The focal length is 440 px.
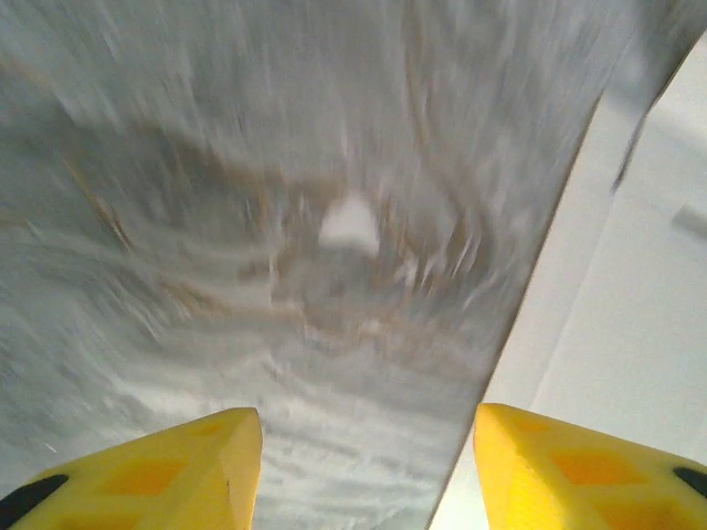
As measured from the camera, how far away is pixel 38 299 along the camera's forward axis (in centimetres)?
11.2

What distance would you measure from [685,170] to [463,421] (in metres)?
0.149

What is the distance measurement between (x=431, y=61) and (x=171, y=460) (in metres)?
0.128

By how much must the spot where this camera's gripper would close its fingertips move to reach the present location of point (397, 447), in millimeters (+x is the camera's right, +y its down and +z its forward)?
(14, 36, 77)

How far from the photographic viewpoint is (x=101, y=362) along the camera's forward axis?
122 mm

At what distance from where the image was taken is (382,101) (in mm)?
133

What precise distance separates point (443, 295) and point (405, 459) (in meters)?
0.069

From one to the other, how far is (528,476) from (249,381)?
0.320ft

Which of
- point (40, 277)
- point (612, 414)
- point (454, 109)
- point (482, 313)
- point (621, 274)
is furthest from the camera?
point (612, 414)

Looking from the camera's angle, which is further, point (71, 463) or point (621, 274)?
point (621, 274)

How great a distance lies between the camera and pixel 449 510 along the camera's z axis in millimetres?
189

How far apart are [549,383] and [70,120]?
200 millimetres

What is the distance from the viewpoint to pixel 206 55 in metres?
0.113

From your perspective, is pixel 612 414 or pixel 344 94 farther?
pixel 612 414

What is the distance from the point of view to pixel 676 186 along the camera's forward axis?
0.192 metres

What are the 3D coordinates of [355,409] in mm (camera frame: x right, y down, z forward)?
(-1, 52, 158)

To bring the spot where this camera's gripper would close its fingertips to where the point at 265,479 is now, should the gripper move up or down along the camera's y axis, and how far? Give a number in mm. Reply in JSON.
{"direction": "down", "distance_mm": 40}

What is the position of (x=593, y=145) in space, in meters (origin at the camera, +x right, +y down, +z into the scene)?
(0.092, -0.047, 0.169)

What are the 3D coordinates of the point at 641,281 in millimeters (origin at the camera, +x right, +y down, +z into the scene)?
(131, 7, 199)

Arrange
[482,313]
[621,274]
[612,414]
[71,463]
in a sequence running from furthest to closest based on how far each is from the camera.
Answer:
1. [612,414]
2. [621,274]
3. [482,313]
4. [71,463]

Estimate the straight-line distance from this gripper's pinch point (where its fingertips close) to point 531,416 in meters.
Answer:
0.034

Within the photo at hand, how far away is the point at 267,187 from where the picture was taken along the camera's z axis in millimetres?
127

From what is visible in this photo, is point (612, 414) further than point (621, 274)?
Yes

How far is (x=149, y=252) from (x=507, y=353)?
0.458ft

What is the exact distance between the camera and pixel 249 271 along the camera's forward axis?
131mm

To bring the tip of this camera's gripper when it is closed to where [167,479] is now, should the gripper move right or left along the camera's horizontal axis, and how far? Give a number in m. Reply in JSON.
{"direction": "left", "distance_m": 0.033}

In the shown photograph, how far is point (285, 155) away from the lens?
0.415ft
